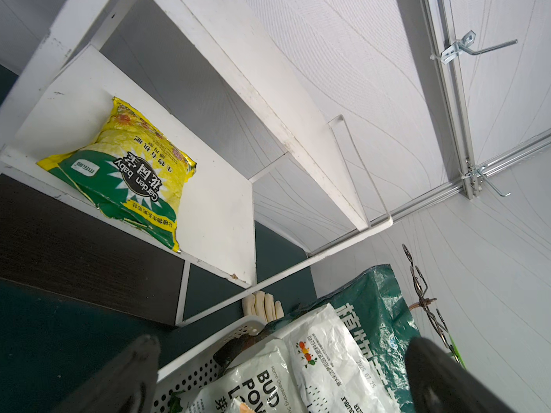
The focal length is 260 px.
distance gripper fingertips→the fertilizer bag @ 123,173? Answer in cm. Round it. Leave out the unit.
20
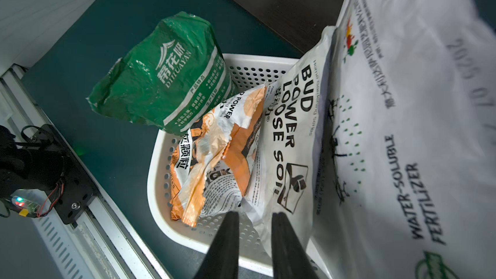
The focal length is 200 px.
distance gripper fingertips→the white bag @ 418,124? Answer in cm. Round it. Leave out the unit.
8
